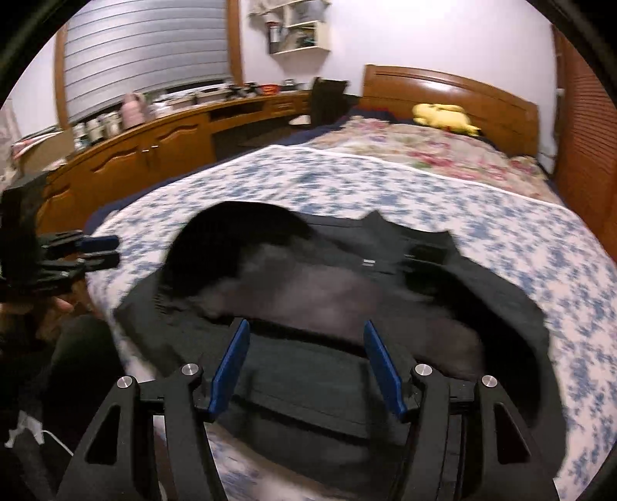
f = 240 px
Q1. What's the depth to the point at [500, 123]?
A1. 1.3 m.

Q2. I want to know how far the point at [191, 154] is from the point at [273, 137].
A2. 0.8 m.

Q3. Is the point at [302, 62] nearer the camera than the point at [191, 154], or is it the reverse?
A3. The point at [191, 154].

